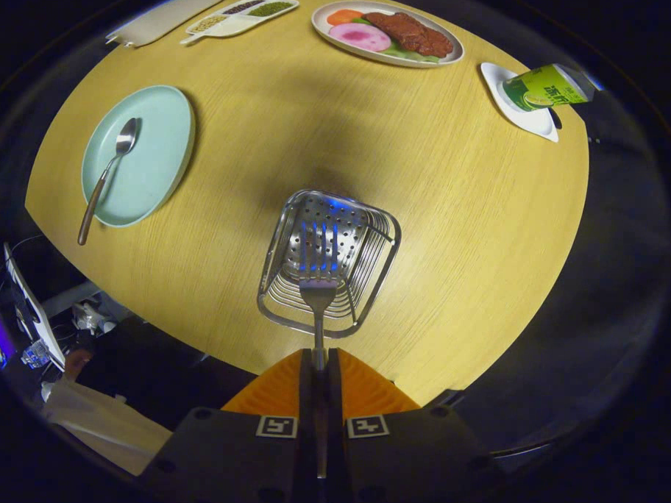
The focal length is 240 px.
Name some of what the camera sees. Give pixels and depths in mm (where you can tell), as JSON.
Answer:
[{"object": "pale green plate", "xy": [154, 143], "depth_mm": 198}, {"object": "wire cutlery holder", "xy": [329, 259]}, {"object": "green carton", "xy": [544, 87]}, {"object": "yellow wooden bench", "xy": [449, 227], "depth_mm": 243}, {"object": "spoon", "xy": [110, 168]}]

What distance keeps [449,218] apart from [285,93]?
0.786 feet

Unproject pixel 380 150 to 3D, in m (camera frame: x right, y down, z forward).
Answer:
(0.046, -0.119, 0.224)

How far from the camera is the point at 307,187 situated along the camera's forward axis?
0.231 meters

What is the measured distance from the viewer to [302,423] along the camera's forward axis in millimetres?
64

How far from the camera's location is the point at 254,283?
253mm

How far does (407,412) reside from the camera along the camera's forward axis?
2.53 inches

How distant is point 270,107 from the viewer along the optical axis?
0.208 m

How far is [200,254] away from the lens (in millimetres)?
243

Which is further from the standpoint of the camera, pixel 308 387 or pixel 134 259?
pixel 134 259

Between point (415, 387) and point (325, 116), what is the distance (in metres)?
0.420

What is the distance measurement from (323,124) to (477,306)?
0.997 ft

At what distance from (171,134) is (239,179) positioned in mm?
115

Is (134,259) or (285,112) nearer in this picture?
(285,112)

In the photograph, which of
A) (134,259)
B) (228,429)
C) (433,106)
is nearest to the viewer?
(228,429)

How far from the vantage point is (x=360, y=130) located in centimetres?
21.9

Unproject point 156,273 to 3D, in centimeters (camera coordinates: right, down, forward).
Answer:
(-22.9, 3.1, 24.7)

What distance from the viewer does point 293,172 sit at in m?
0.227
